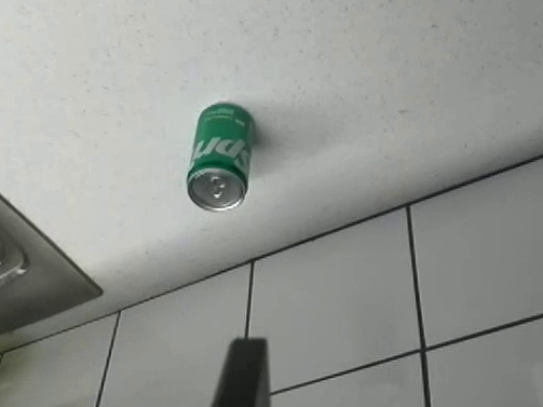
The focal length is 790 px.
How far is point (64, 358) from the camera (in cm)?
98.4
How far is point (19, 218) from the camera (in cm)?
89.4
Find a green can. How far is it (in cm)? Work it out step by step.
Position in the image: (221, 150)
Endpoints: (193, 153), (249, 160)
Apparent span = sqrt((249 - 193)^2 + (160 - 153)^2) = 56 px
Real span: about 5.2 cm
Depth = focal length * real span / apparent span = 790 * 5.2 / 56 = 73.4 cm
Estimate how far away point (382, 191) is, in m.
0.85
